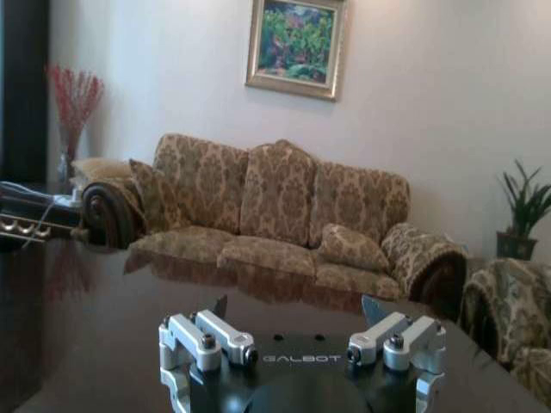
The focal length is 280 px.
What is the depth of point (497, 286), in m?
1.325
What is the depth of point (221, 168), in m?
2.245
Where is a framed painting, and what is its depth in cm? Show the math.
Pixel: (295, 45)
Edge pixels: (249, 42), (343, 50)
Size in the image = √((343 - 249)² + (50 - 42)²) = 94 px
True size ≈ 81.1 cm
Distance = focal length × true size / size in the image = 280 × 81.1 / 94 = 241.6 cm
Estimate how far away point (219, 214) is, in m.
2.201
